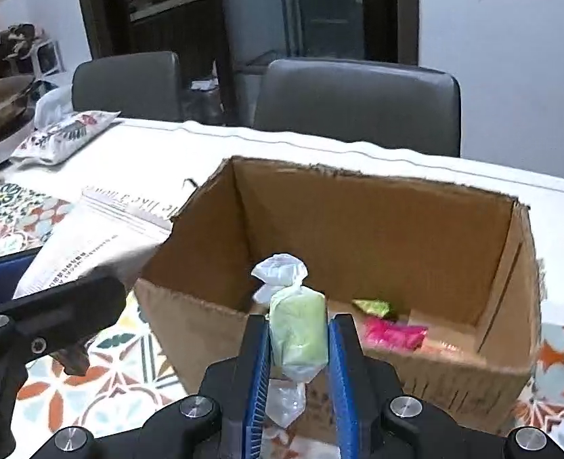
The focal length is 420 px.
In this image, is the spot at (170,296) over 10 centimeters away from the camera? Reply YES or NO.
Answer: YES.
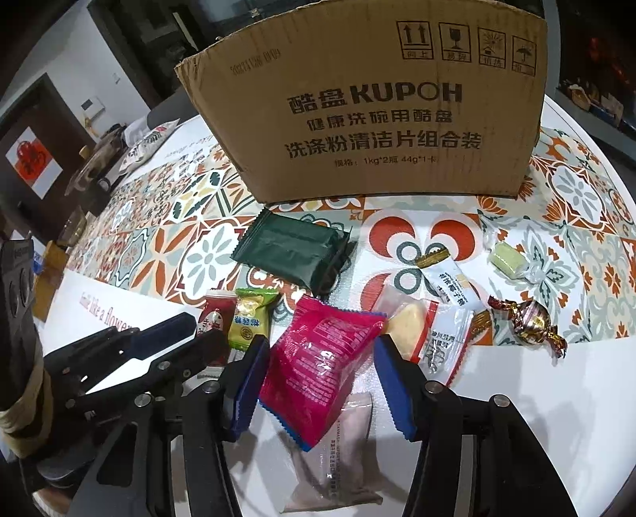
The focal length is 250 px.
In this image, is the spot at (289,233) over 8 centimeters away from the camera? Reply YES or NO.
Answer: YES.
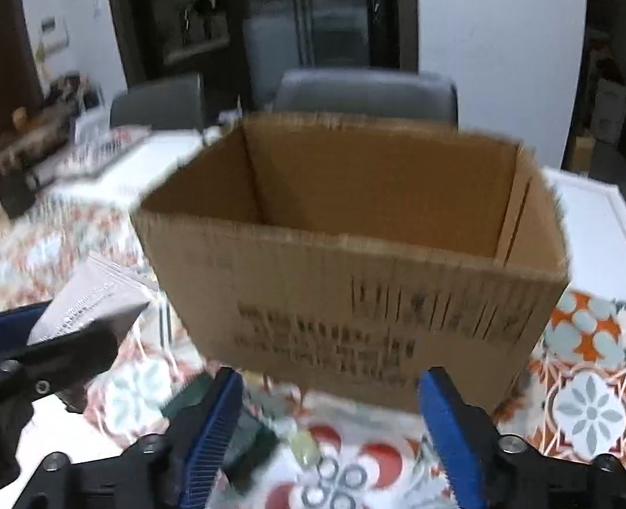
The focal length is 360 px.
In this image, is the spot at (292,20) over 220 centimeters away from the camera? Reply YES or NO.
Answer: NO.
